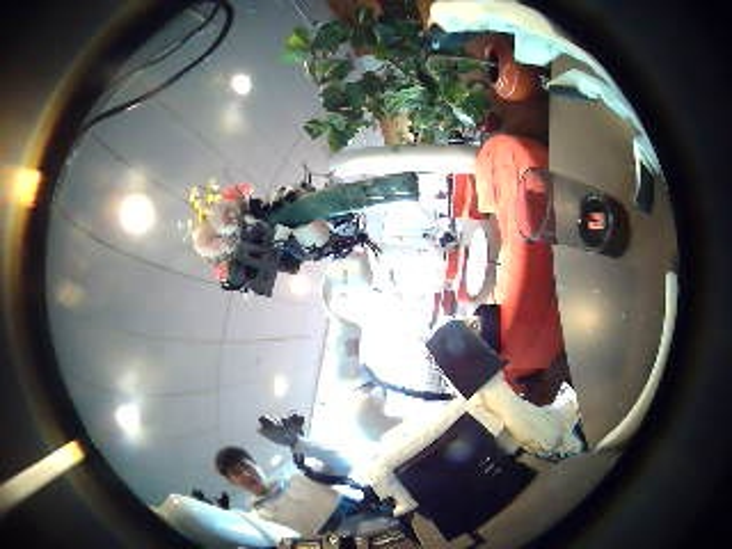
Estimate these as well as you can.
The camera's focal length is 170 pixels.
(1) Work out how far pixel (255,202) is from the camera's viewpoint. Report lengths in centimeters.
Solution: roughly 23.3 centimeters
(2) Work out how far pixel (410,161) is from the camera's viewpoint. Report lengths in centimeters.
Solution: roughly 255.1 centimeters
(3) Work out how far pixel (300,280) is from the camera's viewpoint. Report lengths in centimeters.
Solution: roughly 262.4 centimeters
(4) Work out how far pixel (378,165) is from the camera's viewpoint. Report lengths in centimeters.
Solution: roughly 279.0 centimeters
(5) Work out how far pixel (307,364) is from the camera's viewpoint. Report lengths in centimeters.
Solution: roughly 278.7 centimeters
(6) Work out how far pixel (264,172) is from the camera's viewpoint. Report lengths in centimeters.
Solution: roughly 182.0 centimeters
